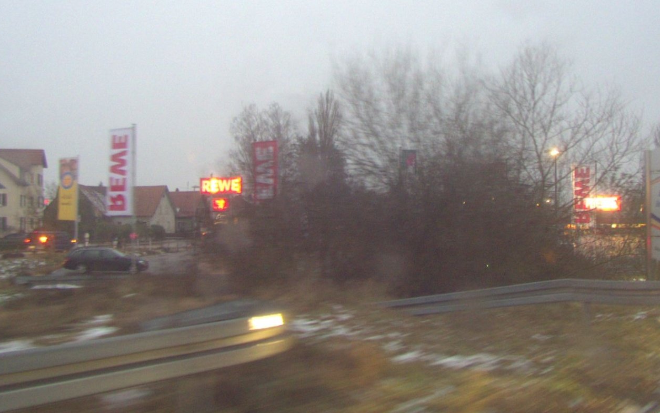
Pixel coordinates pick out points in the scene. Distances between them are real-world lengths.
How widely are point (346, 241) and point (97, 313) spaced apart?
5301 mm

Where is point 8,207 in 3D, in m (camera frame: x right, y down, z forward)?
(-40.57, 0.12, 65.54)

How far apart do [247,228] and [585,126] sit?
11.2 m

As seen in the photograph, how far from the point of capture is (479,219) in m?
10.3

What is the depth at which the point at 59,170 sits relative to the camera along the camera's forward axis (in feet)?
114

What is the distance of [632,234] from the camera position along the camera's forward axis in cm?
1236

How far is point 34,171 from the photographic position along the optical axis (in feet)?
233

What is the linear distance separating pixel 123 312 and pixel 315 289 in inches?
147

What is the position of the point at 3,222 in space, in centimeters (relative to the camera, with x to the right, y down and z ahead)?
(-4093, 198, 6518)

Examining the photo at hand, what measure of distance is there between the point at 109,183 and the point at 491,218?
19.4m

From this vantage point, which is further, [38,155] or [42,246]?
[38,155]

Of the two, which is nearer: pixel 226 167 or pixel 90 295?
pixel 90 295

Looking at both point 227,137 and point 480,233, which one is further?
point 227,137

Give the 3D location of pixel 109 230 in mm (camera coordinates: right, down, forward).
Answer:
(-29366, 3075, 69254)

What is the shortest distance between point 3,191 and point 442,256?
6931 centimetres

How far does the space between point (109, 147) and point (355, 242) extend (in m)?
17.6

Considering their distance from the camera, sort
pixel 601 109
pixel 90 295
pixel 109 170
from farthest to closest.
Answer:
pixel 109 170
pixel 601 109
pixel 90 295

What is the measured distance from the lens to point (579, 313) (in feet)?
28.0

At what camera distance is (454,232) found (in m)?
13.5

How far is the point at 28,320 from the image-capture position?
9.36 m

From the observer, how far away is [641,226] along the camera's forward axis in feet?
41.2

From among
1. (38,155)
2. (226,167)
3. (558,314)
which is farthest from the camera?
(38,155)

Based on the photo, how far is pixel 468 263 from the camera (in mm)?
11428
